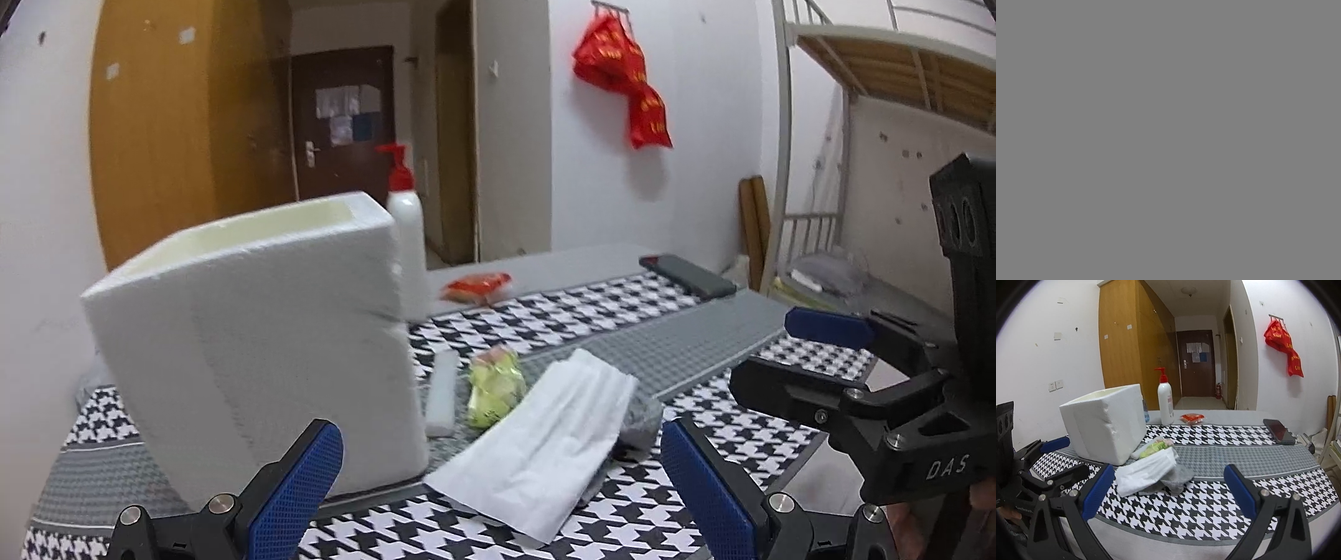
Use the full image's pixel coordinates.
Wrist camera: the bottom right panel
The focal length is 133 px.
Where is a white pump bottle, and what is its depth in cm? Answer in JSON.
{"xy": [1166, 403], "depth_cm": 43.0}
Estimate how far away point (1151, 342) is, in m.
1.602
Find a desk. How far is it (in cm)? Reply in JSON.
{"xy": [1211, 506], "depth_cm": 17.5}
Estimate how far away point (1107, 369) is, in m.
1.491
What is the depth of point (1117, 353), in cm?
136.0
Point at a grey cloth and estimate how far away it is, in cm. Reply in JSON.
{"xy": [1179, 479], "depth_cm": 20.7}
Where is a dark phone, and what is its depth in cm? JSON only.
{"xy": [1278, 432], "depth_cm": 31.4}
